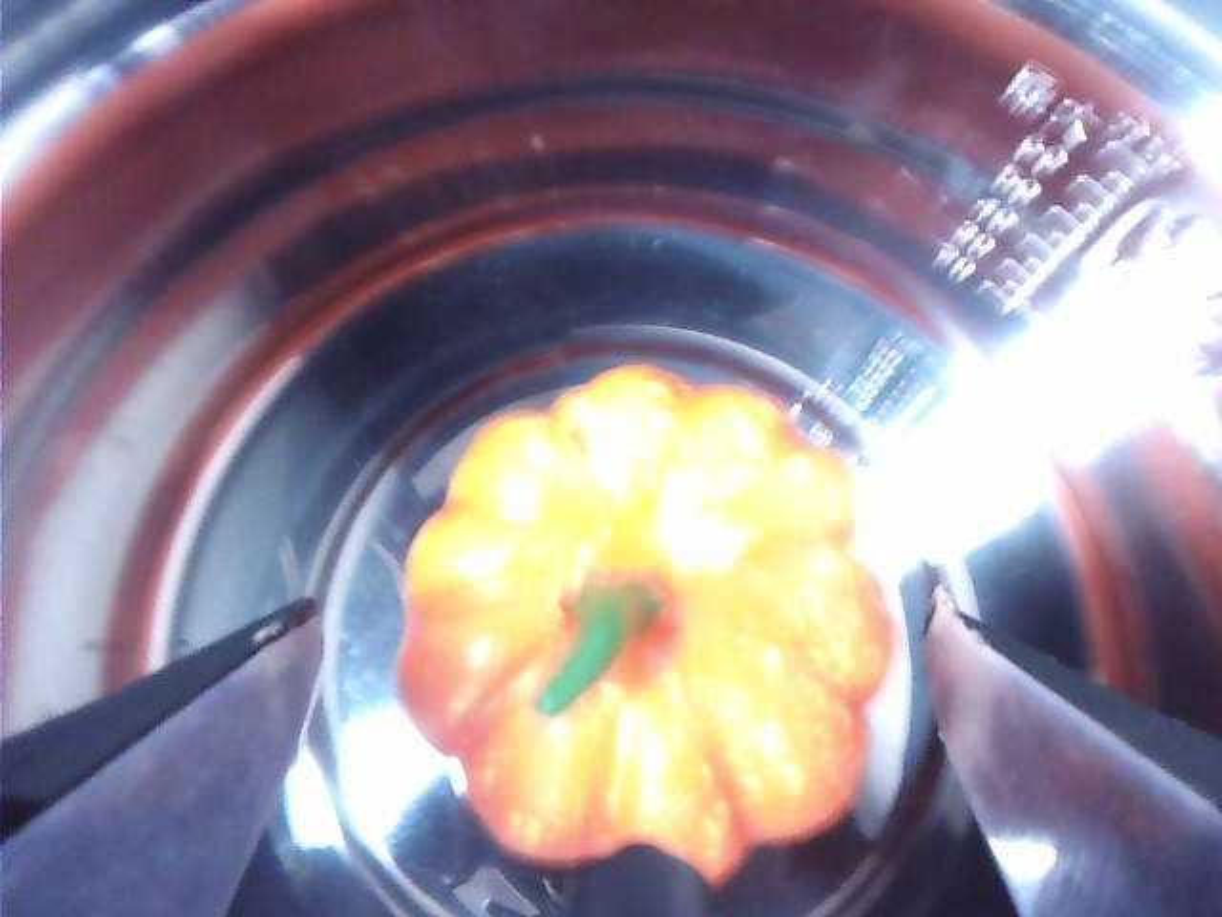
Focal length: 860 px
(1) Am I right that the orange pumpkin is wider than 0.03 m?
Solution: Yes.
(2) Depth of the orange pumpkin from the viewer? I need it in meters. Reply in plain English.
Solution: From where the picture was taken, the orange pumpkin is about 0.116 m away.
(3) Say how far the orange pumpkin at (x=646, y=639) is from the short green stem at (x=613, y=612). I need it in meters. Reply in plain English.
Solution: Between the orange pumpkin at (x=646, y=639) and the short green stem at (x=613, y=612), the distance is 0.010 m.
